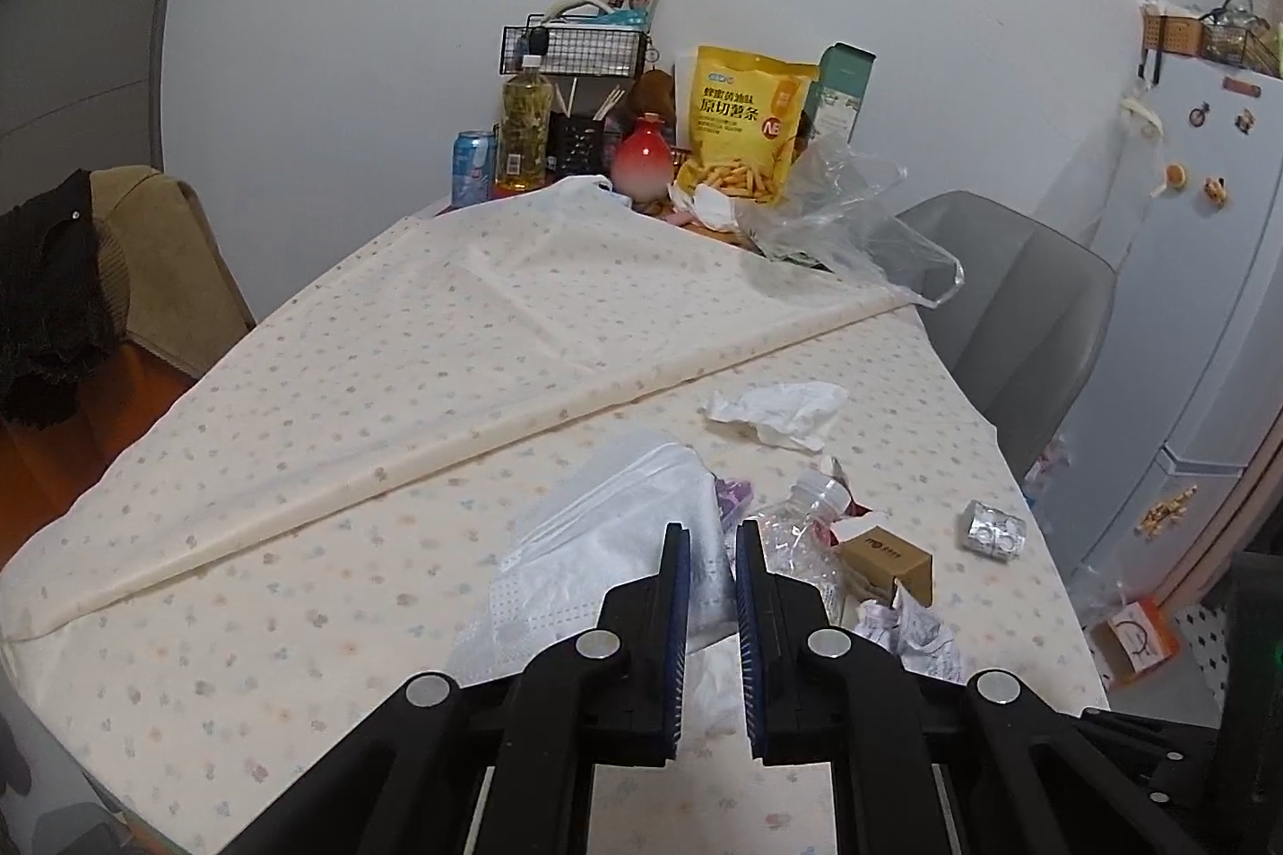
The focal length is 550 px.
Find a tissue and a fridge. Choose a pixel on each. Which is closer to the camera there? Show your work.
Tissue: at (789, 414), depth ≈ 37.2 cm
Fridge: at (1178, 435), depth ≈ 83.5 cm
Comparison: 37.2 < 83.5
Closer: tissue
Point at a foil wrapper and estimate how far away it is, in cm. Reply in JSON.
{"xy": [988, 531], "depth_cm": 32.2}
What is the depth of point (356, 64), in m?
0.88
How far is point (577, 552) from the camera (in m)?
0.13
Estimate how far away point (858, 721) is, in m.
0.06
